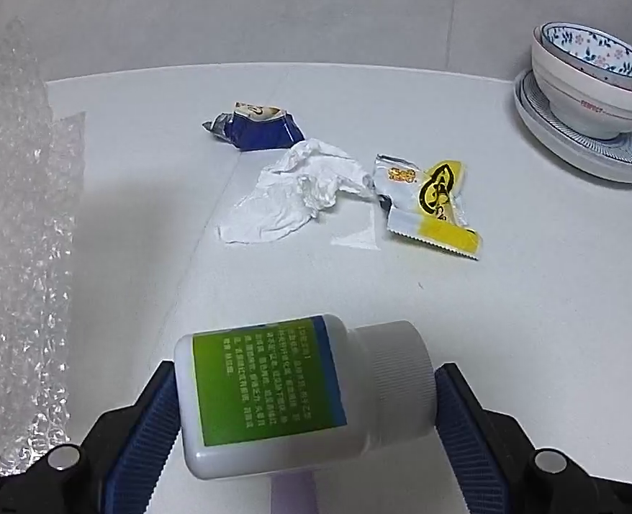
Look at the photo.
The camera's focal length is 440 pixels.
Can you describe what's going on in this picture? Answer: A gripper holds a white bottle with a green label above a white surface scattered with wrappers and tissue, with bubble wrap on the left and stacked bowls on the right.
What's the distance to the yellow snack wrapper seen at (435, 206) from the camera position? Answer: ~336 millimetres
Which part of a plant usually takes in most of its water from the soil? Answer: The roots
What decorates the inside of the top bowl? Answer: It has a floral pattern, mostly in blue with some reddish touches.
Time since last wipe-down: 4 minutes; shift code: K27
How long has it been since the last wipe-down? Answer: 4 minutes
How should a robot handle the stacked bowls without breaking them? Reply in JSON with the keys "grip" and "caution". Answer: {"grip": "hold gently but securely by the rim or sides", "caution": "move slowly and keep the stack level so nothing slips"}
